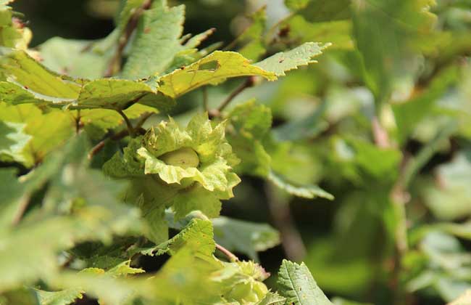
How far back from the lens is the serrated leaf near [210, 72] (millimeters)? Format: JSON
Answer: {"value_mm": 309}
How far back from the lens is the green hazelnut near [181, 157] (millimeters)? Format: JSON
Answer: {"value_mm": 297}
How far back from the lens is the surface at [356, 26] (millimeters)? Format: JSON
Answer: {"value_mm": 372}
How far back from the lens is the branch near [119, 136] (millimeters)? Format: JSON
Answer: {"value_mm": 323}
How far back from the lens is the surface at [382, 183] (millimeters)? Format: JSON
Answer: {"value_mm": 464}
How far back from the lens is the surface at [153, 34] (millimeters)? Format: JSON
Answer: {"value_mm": 346}
